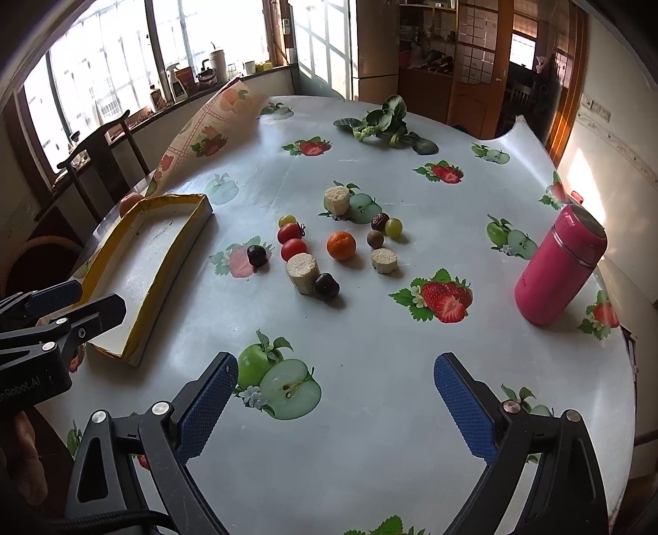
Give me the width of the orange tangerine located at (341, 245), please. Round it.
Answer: 0.04 metres.
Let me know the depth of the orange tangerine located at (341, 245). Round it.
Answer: 0.29 metres.
